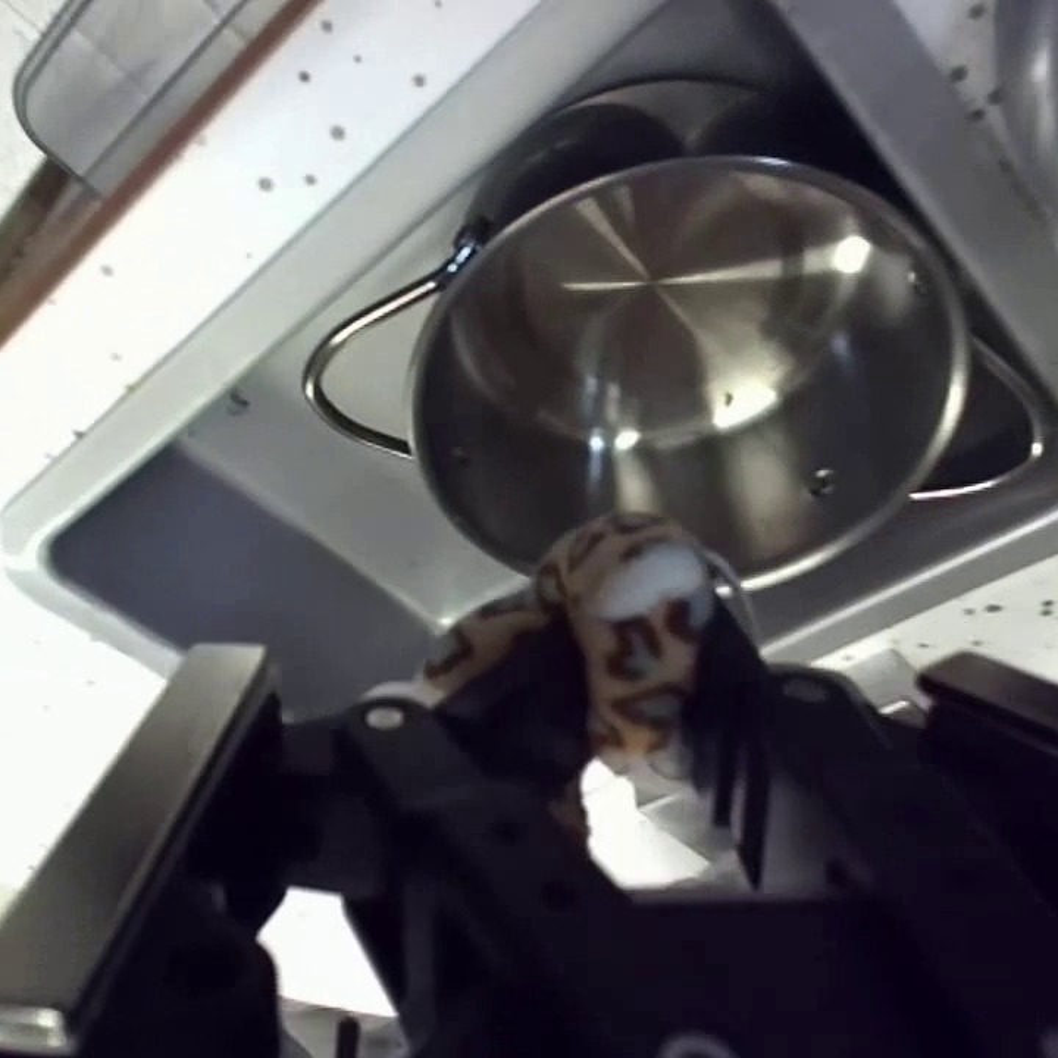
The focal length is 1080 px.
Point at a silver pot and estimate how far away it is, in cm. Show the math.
Pixel: (682, 337)
Endpoints: (325, 338), (965, 388)
Size in the image = √((965 - 325)² + (388 - 338)²) = 642 px
Physical size ≈ 14.4 cm
Depth = focal length · physical size / size in the image = 1080 · 14.4 / 642 = 24.2 cm
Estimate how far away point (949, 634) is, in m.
0.294
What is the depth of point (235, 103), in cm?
19.8
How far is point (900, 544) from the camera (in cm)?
27.6
